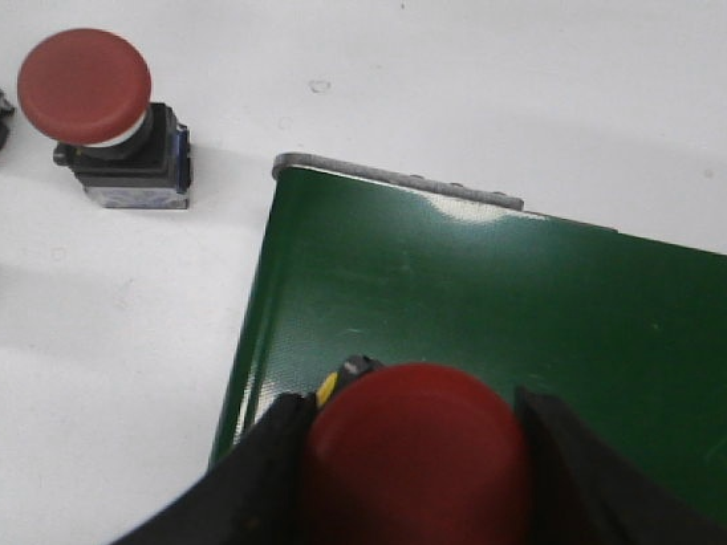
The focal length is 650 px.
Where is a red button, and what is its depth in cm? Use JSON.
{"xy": [84, 82], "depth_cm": 19.8}
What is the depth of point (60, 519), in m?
0.238
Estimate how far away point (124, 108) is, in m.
0.198
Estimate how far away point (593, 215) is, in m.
0.292
